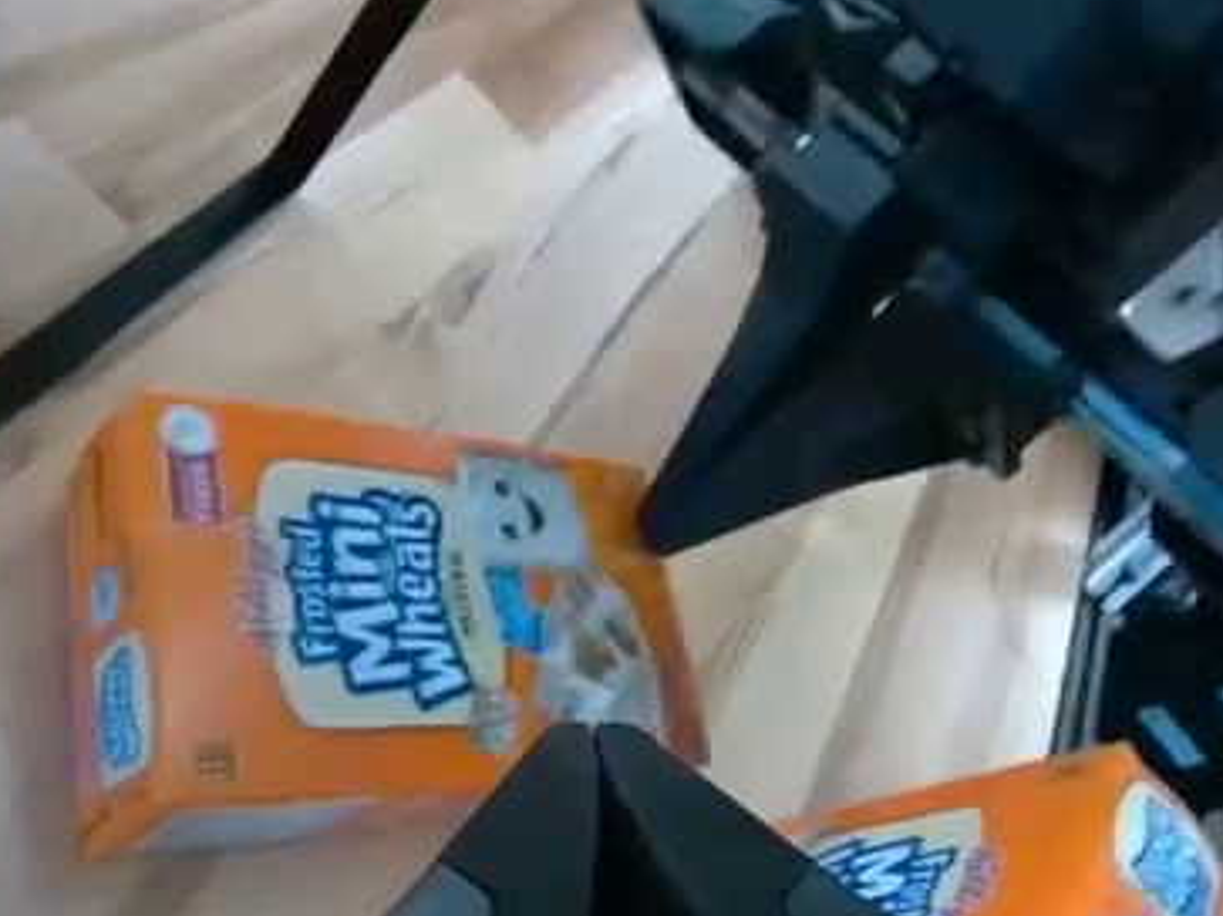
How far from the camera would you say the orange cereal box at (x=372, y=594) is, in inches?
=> 7.6 in
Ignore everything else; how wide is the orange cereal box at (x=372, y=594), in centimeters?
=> 7.1 cm
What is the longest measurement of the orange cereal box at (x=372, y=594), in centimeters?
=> 12.1 cm
